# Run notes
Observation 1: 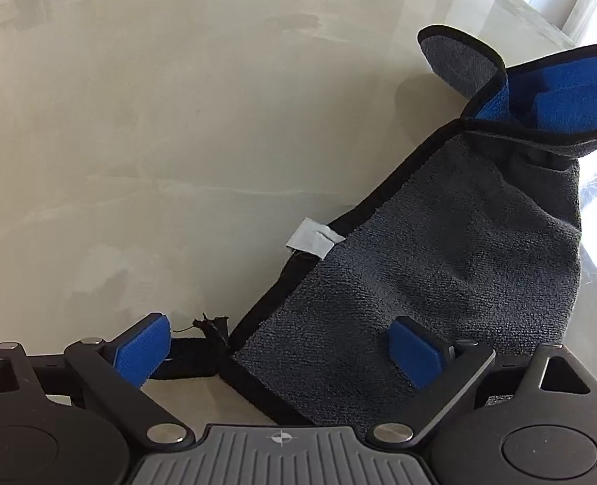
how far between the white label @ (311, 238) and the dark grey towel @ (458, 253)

Somewhere around 3.1 in.

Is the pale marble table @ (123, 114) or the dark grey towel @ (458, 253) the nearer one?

It looks like the dark grey towel is nearer.

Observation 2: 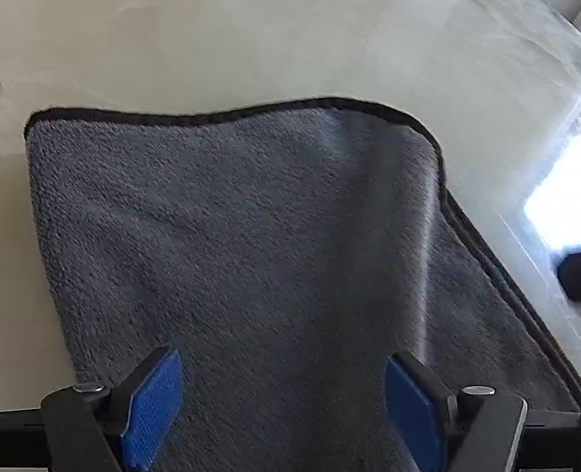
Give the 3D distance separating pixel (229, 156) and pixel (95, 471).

Approximately 6.7 in.

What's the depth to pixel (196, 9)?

It's roughly 12.0 in from the lens.

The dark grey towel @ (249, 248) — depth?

Roughly 8.0 in.

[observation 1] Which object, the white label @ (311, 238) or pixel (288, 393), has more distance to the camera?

That would be the white label @ (311, 238).

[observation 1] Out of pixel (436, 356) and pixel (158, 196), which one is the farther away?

I think pixel (158, 196).

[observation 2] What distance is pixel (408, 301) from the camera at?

The depth is 7.9 in.

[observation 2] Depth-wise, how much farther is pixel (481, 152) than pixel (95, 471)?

About 8.9 in.

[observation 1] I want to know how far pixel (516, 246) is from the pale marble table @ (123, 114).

Around 10.1 in, point to point.

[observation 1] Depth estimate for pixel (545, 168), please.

8.5 in from the camera.

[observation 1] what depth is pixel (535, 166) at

8.6 in or so.

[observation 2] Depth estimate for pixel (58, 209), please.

About 7.1 in.

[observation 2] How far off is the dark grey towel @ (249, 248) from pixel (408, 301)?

2.4 in or so.

